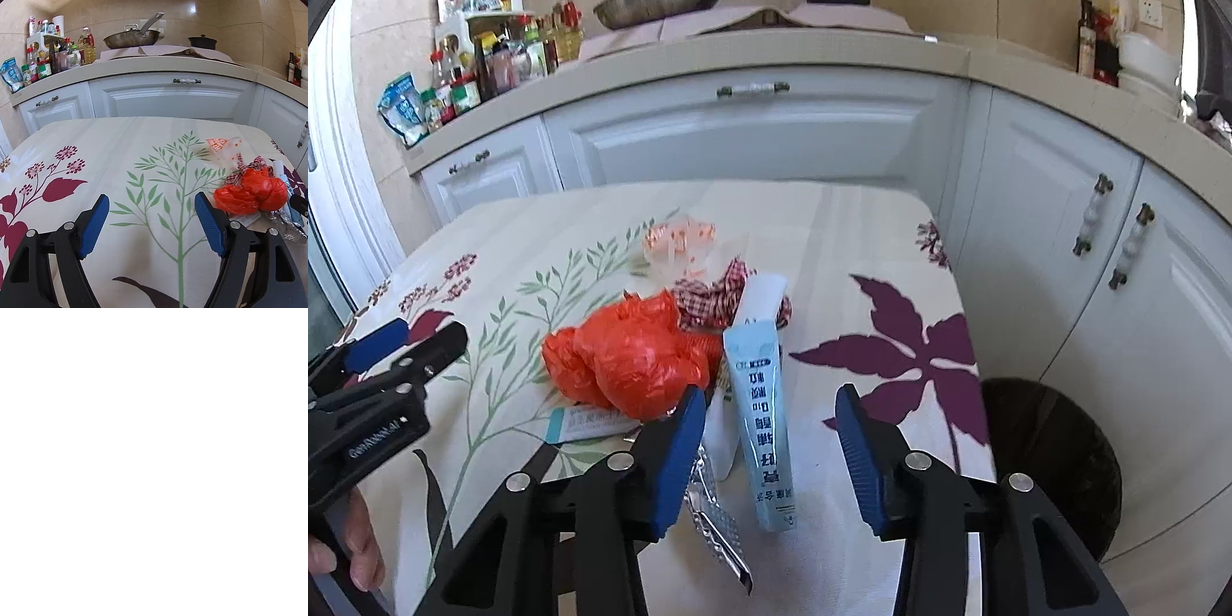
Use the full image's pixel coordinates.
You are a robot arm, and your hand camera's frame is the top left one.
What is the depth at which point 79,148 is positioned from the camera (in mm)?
294

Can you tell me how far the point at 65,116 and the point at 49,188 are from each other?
17.78 inches

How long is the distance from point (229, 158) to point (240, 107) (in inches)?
23.08

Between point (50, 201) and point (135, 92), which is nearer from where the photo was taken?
point (50, 201)

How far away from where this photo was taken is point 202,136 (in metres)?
0.315

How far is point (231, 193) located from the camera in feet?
0.490

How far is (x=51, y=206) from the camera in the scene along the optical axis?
16.7cm

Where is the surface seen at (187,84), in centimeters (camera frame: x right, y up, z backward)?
(14.5, 29.7, -56.0)

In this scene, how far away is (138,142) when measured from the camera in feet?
0.978

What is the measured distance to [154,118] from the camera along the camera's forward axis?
39.8cm

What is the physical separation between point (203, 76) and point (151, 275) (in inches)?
26.05

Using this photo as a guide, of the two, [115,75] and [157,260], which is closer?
[157,260]

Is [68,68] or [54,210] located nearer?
[54,210]

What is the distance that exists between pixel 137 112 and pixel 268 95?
66.1 cm

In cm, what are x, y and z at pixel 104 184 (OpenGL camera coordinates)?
(-7.5, -4.5, -20.6)

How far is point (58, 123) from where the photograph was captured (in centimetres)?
44.2

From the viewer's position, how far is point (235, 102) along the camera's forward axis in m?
0.633
